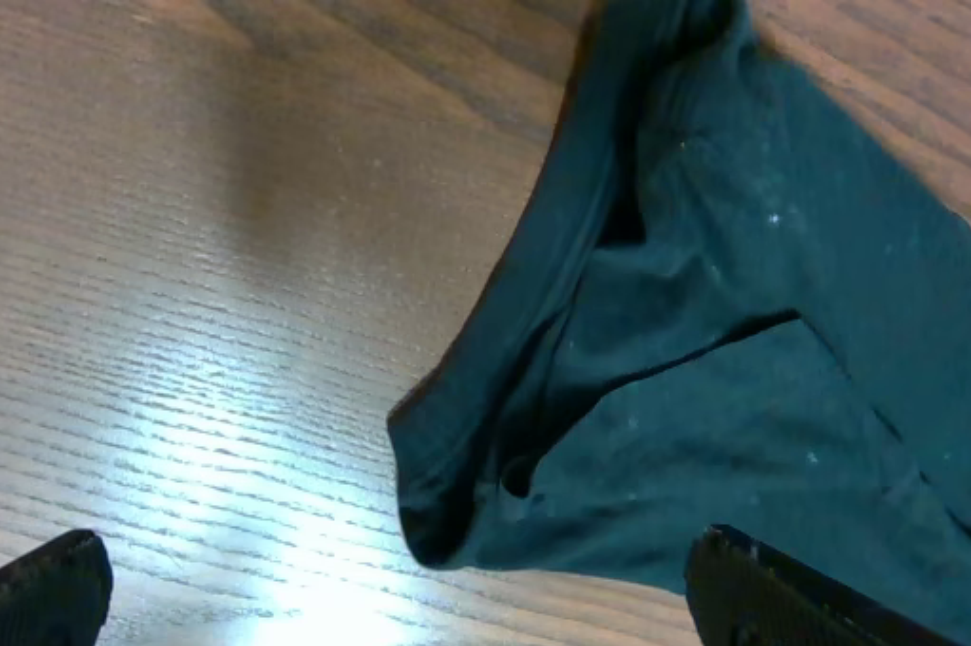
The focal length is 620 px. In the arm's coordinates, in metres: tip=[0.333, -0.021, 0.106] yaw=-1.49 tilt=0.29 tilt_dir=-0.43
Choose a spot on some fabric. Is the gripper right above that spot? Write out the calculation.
Fabric: at (723, 363)
Where the gripper would land: (346, 373)
Gap right in the picture: about 0.138 m
Gap up in the picture: about 0.001 m
Picture right, in the arm's axes = (cos(yaw), sin(yaw)) = (cos(-1.49), sin(-1.49)) = (0.081, -0.997)
Picture up, in the arm's axes = (-sin(yaw), cos(yaw)) = (0.997, 0.081)
Move = gap right * picture right + gap up * picture up = 0.138 * (0.081, -0.997) + 0.001 * (0.997, 0.081) = (0.012, -0.138) m
New position = tip + move = (0.333, -0.021) + (0.012, -0.138) = (0.345, -0.159) m
Length of the move = sqrt(0.012^2 + (-0.138)^2) = 0.139 m
Lined up (within 0.02 m)? 0.139 >= 0.02, so no
